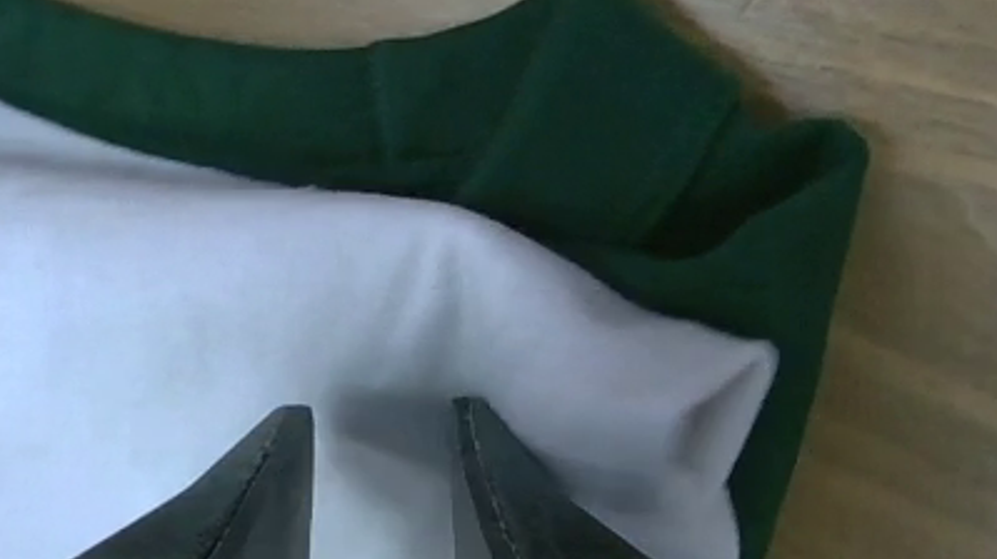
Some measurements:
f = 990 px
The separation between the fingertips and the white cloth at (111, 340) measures 2.0 inches.
